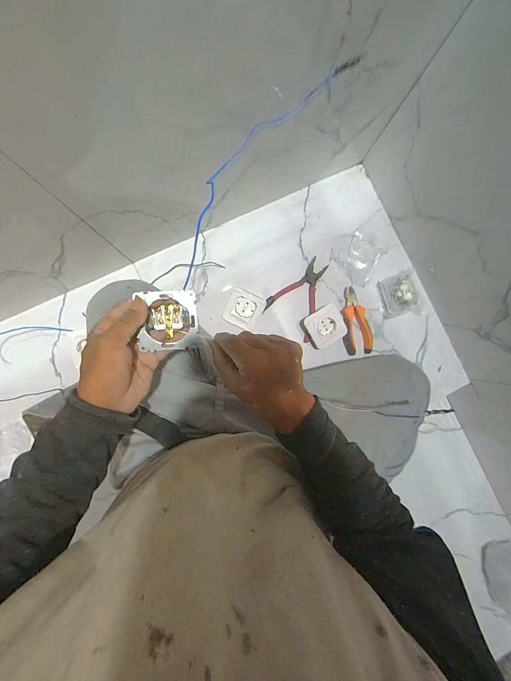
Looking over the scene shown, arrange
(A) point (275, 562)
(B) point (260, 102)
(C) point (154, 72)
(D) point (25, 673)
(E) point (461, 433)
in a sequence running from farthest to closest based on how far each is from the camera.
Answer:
(E) point (461, 433) → (B) point (260, 102) → (C) point (154, 72) → (A) point (275, 562) → (D) point (25, 673)

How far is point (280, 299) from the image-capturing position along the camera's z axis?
0.62 m

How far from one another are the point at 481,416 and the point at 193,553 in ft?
2.60

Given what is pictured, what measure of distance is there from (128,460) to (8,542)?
0.20 m

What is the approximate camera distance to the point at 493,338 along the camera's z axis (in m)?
0.56

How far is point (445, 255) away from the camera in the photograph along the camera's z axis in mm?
602

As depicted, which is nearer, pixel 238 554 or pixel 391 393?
pixel 238 554

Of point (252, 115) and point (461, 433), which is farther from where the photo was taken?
point (461, 433)

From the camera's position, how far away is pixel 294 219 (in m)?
0.62

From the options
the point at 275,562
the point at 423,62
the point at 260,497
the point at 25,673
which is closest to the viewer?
the point at 25,673

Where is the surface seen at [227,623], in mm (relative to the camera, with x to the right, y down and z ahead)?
(-18, 185, 175)

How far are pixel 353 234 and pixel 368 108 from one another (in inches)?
9.21

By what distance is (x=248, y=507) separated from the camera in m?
0.28

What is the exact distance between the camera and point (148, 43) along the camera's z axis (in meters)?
0.46

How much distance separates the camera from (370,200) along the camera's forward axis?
2.103 feet

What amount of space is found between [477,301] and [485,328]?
6.0cm

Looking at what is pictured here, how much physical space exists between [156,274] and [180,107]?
334 millimetres

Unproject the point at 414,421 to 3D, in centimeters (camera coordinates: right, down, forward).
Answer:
(30.0, 15.3, 50.4)

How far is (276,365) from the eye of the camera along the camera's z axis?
0.28 meters

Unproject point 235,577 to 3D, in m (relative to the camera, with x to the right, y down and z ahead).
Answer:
(-0.015, 0.185, 0.208)

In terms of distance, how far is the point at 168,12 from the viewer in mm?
446

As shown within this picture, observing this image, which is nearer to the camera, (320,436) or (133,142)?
(320,436)

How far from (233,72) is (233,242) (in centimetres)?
30.7
